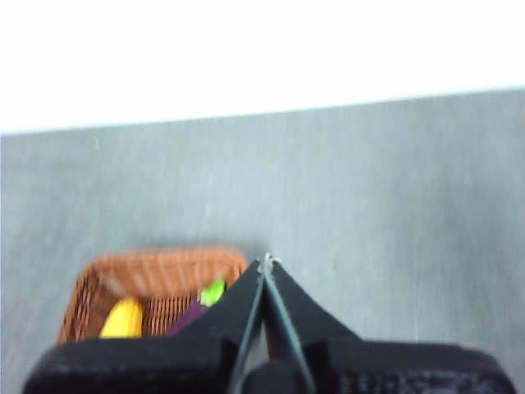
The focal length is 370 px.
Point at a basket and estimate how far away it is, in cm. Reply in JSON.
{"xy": [165, 278], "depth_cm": 43.1}
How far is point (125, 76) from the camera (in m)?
0.568
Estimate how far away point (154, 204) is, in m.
0.535
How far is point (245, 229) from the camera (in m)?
0.495
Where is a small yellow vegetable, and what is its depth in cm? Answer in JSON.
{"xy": [123, 323], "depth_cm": 39.1}
